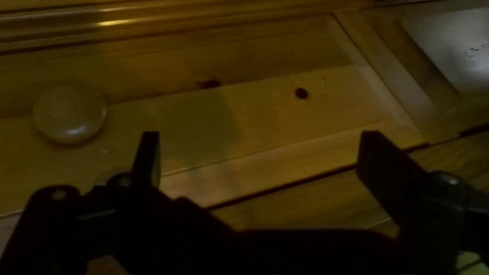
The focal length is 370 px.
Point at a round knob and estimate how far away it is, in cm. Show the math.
Location: (69, 112)
Edges: (33, 119), (106, 111)
Apparent size = √((106 - 33)² + (119 - 111)²) = 73 px
Physical size ≈ 4.5 cm
Distance = focal length · physical size / apparent size = 370 · 4.5 / 73 = 22.8 cm
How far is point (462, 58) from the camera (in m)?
0.36
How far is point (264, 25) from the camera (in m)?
0.34
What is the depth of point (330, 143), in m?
0.27
